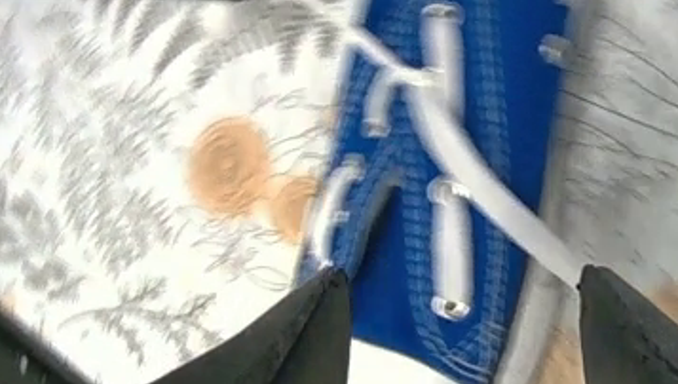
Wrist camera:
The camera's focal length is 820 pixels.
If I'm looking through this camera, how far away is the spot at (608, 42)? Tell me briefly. About 0.263 metres from the camera.
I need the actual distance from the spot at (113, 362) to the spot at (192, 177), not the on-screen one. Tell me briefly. My estimate is 0.088 metres.
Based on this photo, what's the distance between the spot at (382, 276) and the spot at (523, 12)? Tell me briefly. About 0.089 metres.
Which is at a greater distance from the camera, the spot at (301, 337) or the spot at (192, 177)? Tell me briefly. Looks like the spot at (192, 177).
